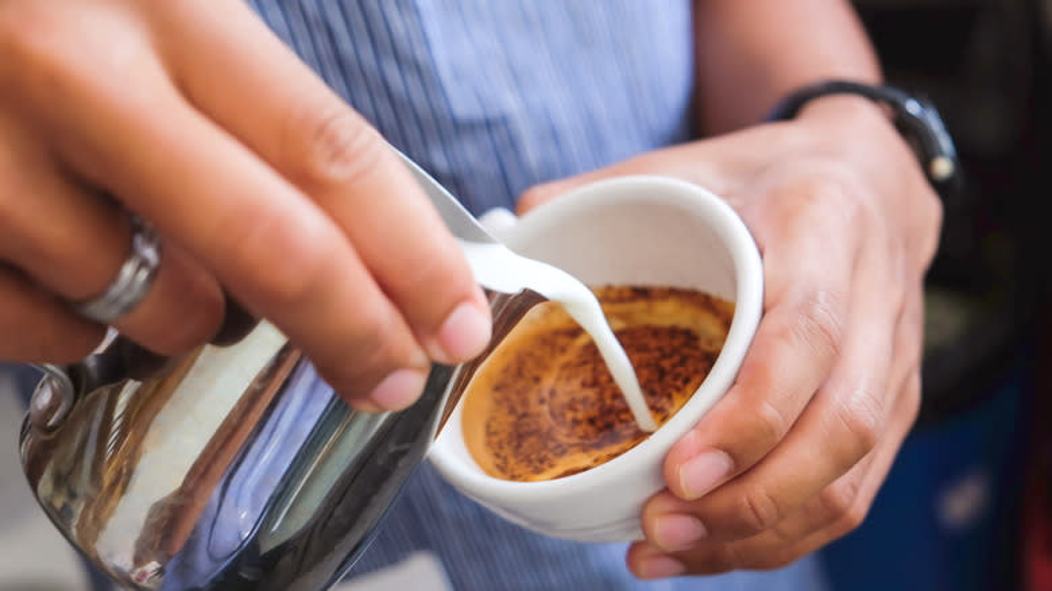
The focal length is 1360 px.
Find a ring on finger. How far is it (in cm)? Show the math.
Position in the image: (127, 278)
Edges: (99, 321), (155, 232)
Size in the image = sqrt((155 - 99)**2 + (321 - 232)**2) = 105 px
True size ~ 1.7 cm
Distance = focal length * true size / size in the image = 1360 * 1.7 / 105 = 22.0 cm
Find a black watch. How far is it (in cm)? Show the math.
Position in the image: (904, 120)
Edges: (804, 87), (956, 154)
Size in the image = sqrt((956 - 804)**2 + (154 - 87)**2) = 166 px
True size ~ 4.9 cm
Distance = focal length * true size / size in the image = 1360 * 4.9 / 166 = 40.1 cm
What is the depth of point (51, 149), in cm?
21.9
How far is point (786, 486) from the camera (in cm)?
30.9
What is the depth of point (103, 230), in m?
0.22
